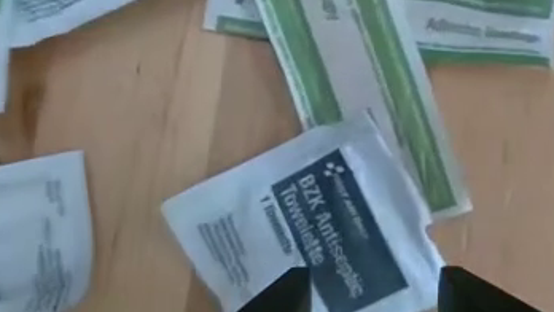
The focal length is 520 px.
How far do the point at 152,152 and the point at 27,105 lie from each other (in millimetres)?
34

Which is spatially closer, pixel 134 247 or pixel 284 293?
pixel 284 293

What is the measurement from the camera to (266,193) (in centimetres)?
13.0

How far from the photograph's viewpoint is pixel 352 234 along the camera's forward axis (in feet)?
0.416

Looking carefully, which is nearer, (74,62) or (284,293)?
(284,293)

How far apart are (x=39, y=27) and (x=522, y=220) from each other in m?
0.132

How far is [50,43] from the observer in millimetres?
141

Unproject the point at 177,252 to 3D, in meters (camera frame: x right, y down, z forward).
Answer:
(-0.025, 0.024, 0.131)

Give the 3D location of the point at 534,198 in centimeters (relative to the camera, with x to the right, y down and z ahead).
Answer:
(6.7, 1.1, 12.7)

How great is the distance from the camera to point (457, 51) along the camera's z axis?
0.132 metres

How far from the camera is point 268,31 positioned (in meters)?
0.135

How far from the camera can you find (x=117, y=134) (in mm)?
137

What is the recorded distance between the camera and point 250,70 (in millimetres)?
137

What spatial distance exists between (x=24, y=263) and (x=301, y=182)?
0.235 feet

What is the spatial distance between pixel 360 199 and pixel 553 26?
2.74 inches

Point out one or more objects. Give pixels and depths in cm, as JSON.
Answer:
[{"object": "white antiseptic towelette packet", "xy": [306, 234], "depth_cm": 12.8}]

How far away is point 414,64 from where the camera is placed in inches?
5.21
